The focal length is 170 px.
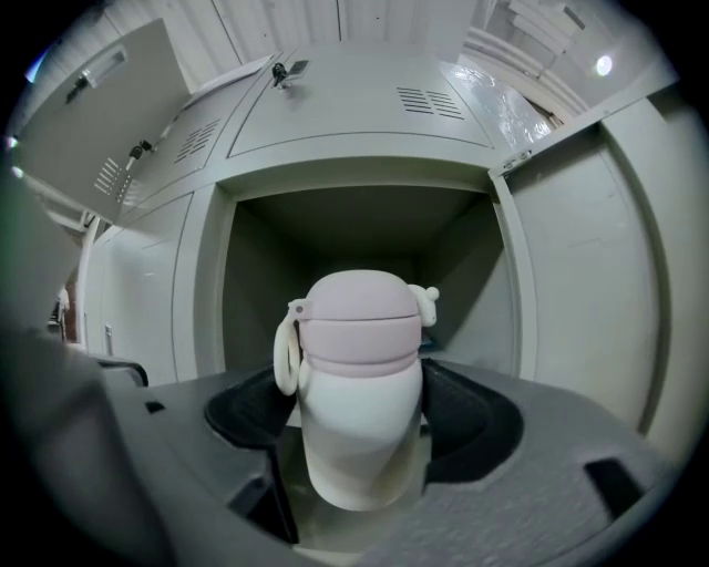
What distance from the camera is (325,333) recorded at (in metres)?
0.07

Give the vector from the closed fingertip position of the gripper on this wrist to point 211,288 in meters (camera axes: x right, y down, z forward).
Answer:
(-0.110, -0.045, 0.002)

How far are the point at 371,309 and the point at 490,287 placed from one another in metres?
0.20

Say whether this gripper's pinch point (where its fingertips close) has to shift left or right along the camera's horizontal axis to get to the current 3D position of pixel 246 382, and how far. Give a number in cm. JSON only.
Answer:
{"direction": "left", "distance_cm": 3.3}

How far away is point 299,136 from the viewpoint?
115 mm

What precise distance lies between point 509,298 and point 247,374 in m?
0.22

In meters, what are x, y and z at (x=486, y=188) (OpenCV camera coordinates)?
(0.123, -0.085, 0.123)

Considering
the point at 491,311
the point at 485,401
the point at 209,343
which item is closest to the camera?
the point at 485,401

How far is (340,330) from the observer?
6.3 cm

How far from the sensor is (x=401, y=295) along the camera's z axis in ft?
0.23

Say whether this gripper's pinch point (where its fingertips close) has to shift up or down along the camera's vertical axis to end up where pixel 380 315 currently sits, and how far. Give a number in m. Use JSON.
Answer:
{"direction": "up", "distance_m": 0.039}

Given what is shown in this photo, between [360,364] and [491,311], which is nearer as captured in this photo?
[360,364]

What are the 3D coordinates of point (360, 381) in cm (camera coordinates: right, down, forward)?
(0.2, 4.1, 6.0)

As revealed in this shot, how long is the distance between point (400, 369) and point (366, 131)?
0.17 meters

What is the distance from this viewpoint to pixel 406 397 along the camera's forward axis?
0.06 meters

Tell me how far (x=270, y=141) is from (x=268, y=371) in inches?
7.01

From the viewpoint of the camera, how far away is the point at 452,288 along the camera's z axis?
0.27 metres

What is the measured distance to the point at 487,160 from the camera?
0.355 ft

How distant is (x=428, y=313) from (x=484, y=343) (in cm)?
18.7

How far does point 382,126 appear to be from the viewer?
115mm

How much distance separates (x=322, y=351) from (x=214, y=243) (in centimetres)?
12.9

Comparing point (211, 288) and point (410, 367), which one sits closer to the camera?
point (410, 367)

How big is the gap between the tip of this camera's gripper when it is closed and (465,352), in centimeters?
22.8

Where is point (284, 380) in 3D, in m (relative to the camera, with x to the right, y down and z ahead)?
(-0.030, 0.043, 0.060)

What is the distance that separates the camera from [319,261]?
1.433 feet

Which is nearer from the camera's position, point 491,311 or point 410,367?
point 410,367

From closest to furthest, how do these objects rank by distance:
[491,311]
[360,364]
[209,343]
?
1. [360,364]
2. [209,343]
3. [491,311]
